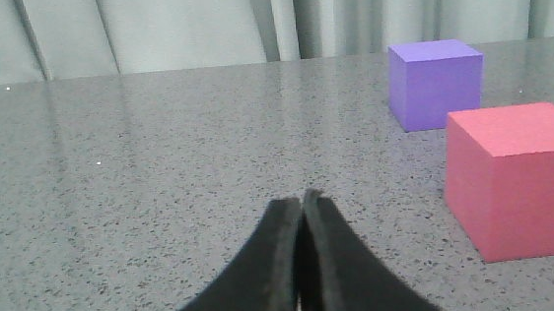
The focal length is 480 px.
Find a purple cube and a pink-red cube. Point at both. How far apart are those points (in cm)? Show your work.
Purple cube: at (436, 83), depth ≈ 38.2 cm
Pink-red cube: at (527, 180), depth ≈ 22.5 cm
Offset across the image ≈ 5.7 cm
Depth offset = 38.2 − 22.5 = 15.7 cm
Straight-line distance = √(offset across the image² + depth offset²) = √(5.7² + 15.7²) = 16.7 cm
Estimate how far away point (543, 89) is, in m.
0.465
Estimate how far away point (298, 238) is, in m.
0.103
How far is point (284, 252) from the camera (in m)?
0.089
